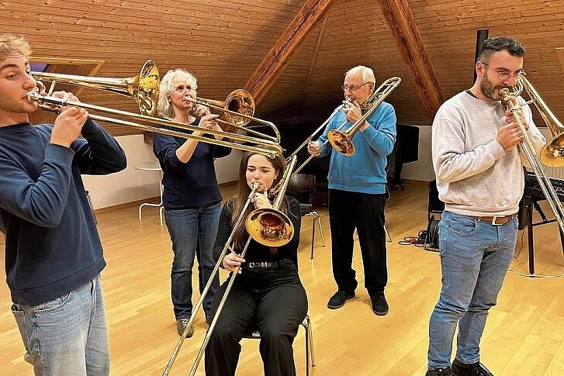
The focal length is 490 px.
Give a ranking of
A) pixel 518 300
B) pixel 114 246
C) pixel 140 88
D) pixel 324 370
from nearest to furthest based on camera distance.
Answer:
pixel 140 88, pixel 324 370, pixel 518 300, pixel 114 246

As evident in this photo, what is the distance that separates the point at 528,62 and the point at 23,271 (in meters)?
5.36

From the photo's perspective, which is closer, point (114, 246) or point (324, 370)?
point (324, 370)

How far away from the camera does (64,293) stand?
53.7 inches

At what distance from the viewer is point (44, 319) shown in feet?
4.40

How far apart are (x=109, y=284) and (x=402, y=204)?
389 cm

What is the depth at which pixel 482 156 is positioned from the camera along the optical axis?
72.2 inches

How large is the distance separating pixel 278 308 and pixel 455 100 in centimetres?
110

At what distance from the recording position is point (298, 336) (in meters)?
2.81

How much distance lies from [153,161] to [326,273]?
3.36 meters

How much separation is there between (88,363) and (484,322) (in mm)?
1662

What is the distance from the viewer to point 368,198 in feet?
9.70

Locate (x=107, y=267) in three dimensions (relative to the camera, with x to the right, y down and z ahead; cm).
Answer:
(-145, 66, 404)

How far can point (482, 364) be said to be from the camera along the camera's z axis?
2.34 meters

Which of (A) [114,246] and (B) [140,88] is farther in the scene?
(A) [114,246]

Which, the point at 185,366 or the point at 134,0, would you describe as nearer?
the point at 185,366

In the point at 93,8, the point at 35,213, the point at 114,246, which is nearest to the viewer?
the point at 35,213

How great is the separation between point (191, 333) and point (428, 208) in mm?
3577

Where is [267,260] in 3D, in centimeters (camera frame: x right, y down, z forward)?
(-6, 32, 212)

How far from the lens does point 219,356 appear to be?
1.89 metres

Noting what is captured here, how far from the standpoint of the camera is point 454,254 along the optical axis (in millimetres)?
1997

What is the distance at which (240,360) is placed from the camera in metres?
2.54

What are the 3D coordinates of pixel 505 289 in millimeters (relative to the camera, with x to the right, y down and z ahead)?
(1587, 722, 3449)
